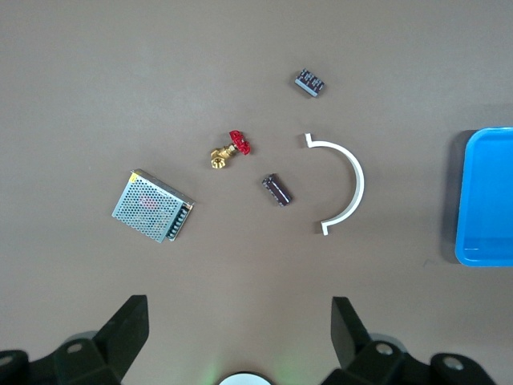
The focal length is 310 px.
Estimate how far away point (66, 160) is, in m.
0.615
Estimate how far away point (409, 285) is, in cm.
64.2
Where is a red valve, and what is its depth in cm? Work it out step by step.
Pixel: (241, 143)
Edge pixels: (231, 131), (249, 153)
Size in pixels = sqrt((249 - 231)^2 + (153 - 131)^2) = 28 px
Actual size: about 4.9 cm
Depth = focal length * actual size / size in pixels = 310 * 4.9 / 28 = 54.2 cm
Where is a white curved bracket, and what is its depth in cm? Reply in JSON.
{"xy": [313, 143], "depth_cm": 57.3}
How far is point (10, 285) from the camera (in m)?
0.673
